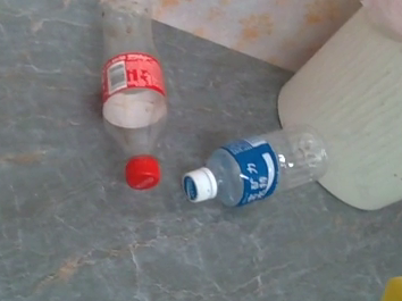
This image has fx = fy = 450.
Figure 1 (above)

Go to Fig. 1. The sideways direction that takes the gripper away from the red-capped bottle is right.
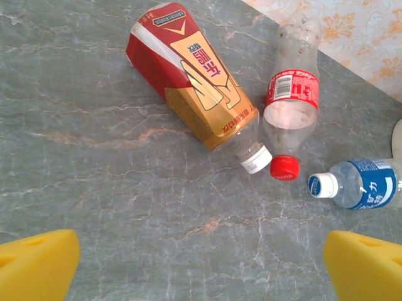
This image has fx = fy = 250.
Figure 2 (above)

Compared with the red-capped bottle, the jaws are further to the left in the image.
